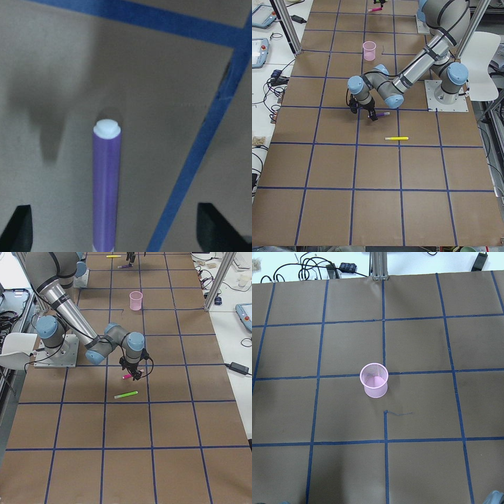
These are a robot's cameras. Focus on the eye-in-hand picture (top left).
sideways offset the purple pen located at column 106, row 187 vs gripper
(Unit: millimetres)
left 3 millimetres
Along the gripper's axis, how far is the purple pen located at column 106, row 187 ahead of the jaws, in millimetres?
9 millimetres
